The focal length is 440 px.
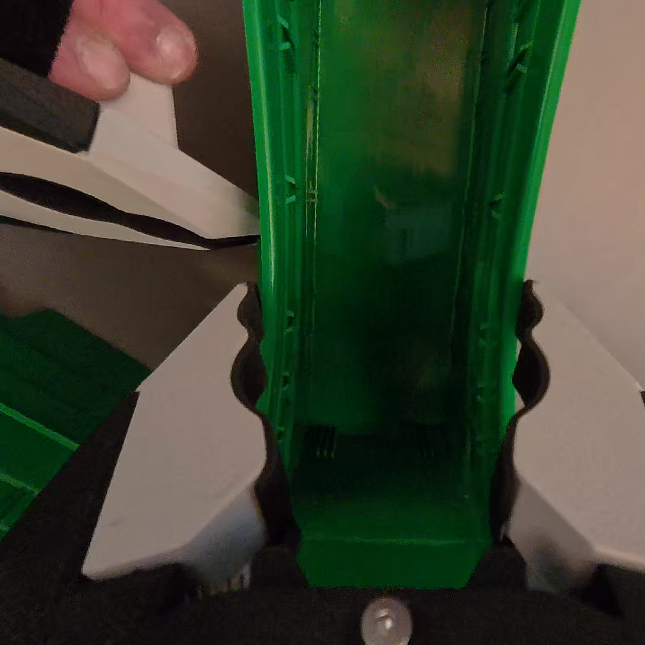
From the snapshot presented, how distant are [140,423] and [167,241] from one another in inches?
3.66

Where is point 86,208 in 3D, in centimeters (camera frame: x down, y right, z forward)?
(-3.7, -7.3, 15.5)

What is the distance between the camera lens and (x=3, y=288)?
0.32m

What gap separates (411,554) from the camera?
0.17 m

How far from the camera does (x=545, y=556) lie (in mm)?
63

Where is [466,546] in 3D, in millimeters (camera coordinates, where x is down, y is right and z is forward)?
(93, 61, 172)

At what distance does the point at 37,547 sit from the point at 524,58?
169 millimetres

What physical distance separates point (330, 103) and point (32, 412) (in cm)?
20.3

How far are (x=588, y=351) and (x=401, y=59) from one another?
15.4 centimetres

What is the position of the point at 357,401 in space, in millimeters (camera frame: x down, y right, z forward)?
(41, 21, 228)

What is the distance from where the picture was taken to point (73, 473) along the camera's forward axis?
0.258 ft

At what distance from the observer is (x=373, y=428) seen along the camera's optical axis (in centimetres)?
23.0

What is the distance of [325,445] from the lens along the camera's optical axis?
8.85 inches

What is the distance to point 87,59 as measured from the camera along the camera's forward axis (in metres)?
0.12

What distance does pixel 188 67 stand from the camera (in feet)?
0.46

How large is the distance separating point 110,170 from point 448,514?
0.584 feet

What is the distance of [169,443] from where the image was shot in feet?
0.27
